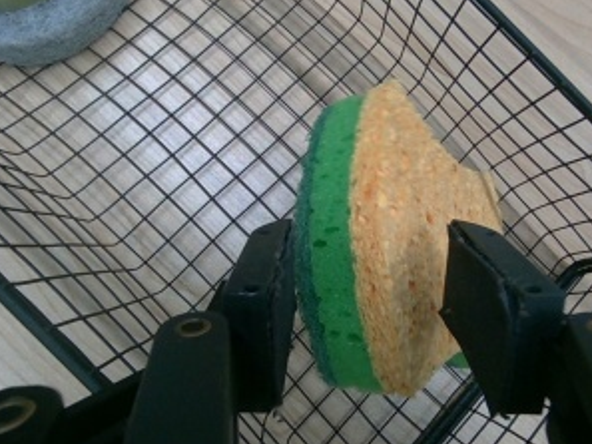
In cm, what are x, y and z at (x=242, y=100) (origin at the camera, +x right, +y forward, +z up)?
(-2.3, 19.5, 5.4)

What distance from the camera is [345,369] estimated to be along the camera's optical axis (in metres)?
0.10

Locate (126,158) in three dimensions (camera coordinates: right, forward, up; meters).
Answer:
(-0.070, 0.186, 0.026)

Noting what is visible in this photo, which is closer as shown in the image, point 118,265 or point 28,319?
point 28,319

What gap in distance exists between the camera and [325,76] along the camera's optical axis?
0.20 meters

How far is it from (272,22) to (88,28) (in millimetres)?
77

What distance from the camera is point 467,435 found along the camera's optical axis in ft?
0.56

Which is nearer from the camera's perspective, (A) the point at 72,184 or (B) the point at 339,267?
(B) the point at 339,267

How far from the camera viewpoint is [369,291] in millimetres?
84

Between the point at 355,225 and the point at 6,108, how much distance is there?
17.4 centimetres

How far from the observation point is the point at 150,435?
0.162ft

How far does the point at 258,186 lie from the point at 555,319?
0.458ft

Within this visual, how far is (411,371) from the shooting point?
9.4 cm

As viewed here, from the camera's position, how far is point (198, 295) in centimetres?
17.9

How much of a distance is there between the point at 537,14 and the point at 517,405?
0.702 feet

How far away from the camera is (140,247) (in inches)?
7.14

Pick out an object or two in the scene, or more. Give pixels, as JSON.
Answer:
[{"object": "green-and-yellow sponge", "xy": [391, 257]}]

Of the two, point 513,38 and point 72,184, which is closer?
point 513,38
